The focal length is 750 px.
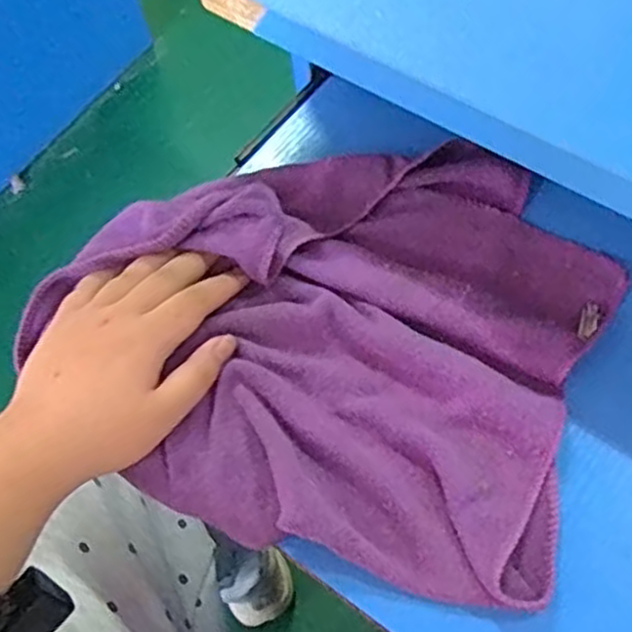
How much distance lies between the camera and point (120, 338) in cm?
39.9

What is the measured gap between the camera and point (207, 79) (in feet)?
4.72

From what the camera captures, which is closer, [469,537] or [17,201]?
[469,537]

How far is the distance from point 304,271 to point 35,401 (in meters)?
0.16

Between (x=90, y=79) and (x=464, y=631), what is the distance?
60.08 inches

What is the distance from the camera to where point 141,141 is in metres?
1.44

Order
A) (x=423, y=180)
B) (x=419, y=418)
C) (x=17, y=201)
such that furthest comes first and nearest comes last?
(x=17, y=201), (x=423, y=180), (x=419, y=418)

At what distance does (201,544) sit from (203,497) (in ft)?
0.73

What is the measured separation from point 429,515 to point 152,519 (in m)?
0.28

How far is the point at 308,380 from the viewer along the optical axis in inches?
16.19

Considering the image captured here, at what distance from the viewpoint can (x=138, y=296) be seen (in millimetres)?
427

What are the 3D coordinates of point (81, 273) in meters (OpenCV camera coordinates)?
(-0.139, -0.024, 0.454)

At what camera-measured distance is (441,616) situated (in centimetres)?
35.1

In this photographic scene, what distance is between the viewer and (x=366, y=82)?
393mm

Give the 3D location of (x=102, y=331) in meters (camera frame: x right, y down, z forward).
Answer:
(-0.112, 0.009, 0.402)

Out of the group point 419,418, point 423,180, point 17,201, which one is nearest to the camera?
point 419,418

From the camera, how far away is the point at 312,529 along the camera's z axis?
35.8 centimetres

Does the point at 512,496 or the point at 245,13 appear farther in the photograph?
the point at 245,13

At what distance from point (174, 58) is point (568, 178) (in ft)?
4.23

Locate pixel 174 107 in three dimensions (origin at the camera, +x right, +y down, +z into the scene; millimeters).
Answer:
(-264, -387, 1442)

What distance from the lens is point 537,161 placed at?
359 millimetres

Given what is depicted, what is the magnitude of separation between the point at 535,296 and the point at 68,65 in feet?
4.68

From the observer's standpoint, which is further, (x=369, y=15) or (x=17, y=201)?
(x=17, y=201)
